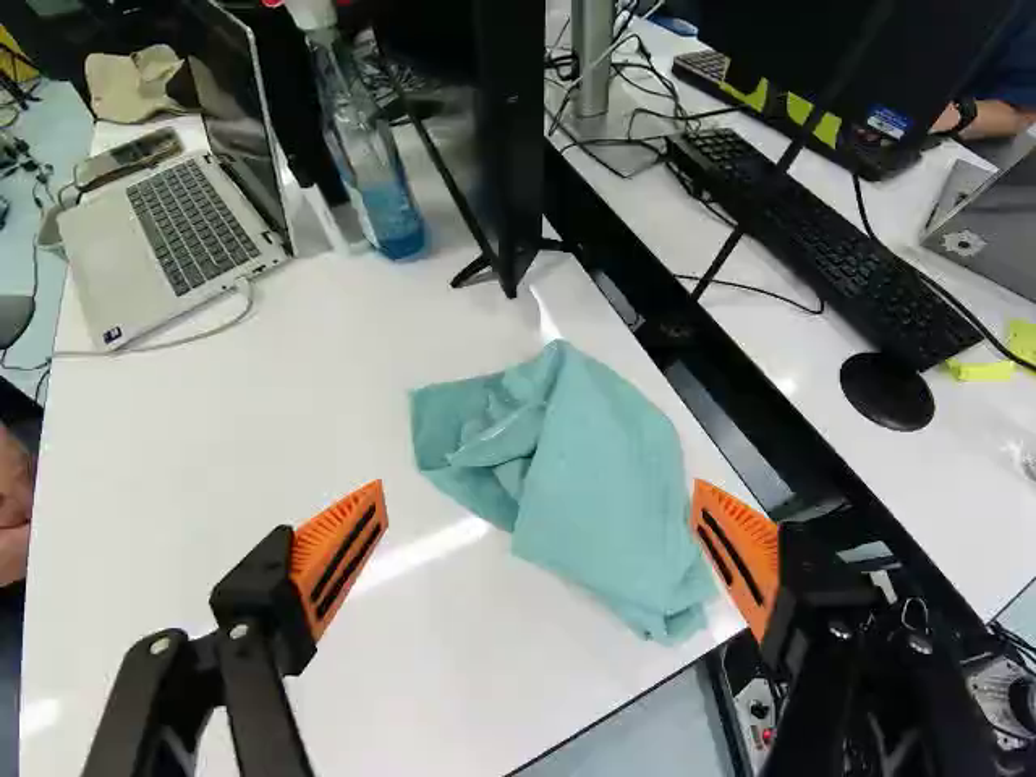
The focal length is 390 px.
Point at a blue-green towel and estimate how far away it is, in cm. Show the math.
Pixel: (602, 488)
Edge pixels: (466, 379), (716, 589)
Size in the image = √((716 − 466)² + (589 − 379)²) = 326 px
Physical size ≈ 29.0 cm
Depth = focal length × physical size ÷ size in the image = 390 × 29.0 ÷ 326 = 34.7 cm
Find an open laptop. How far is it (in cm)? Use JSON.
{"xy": [186, 219], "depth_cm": 50.1}
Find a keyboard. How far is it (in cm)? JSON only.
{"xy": [818, 243], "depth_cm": 44.7}
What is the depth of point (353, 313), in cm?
44.3
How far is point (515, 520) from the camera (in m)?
0.332
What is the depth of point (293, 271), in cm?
47.4
